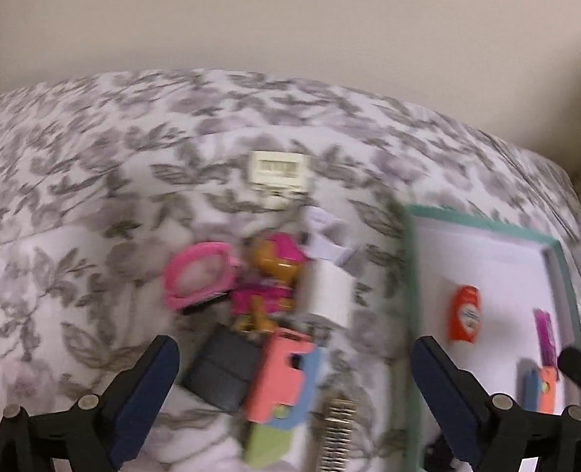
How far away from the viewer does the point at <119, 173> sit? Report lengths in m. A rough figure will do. Close to 0.29 metres.
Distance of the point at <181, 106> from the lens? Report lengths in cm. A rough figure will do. Somewhere near 36 centimetres.
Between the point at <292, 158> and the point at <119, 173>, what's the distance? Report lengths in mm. Approximately 189 millimetres.
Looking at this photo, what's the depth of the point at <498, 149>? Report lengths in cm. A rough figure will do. The camera is 39 centimetres from the point at <498, 149>.
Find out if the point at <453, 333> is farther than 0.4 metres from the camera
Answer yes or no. no
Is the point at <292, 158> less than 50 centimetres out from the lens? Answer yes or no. yes
